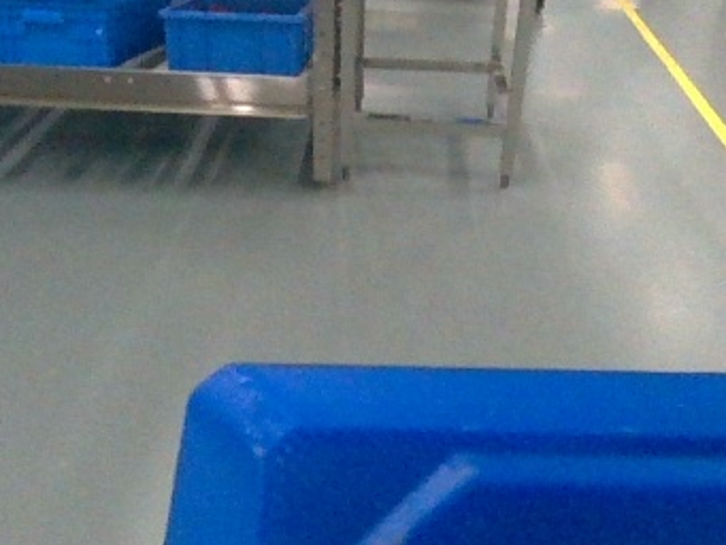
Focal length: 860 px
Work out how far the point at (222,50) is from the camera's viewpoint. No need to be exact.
221 centimeters

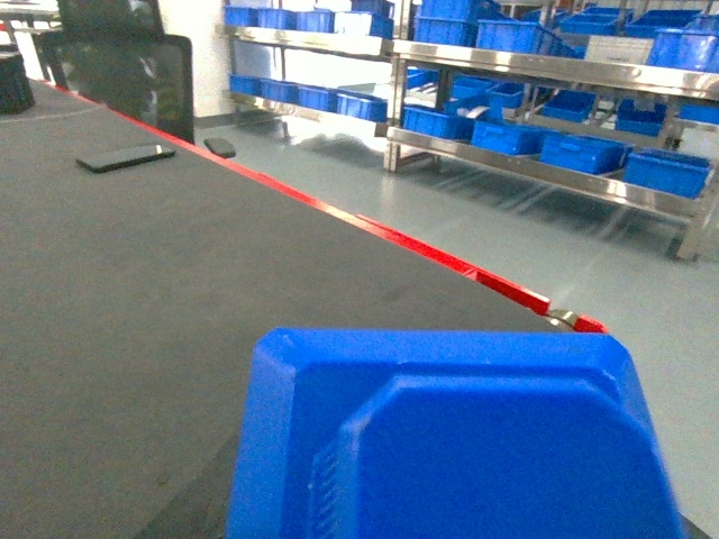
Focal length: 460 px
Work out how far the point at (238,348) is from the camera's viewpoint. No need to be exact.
43 centimeters

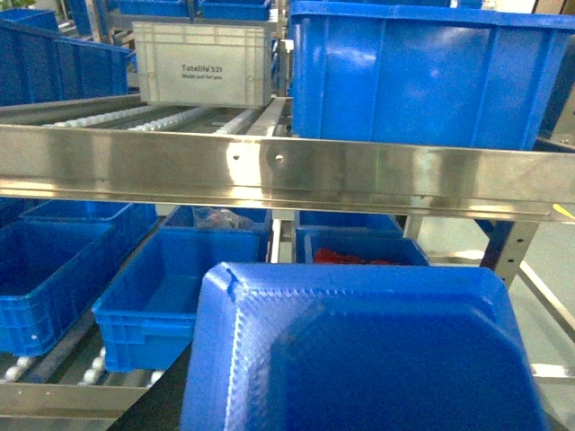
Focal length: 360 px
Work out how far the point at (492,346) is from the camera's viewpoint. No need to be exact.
6 centimeters

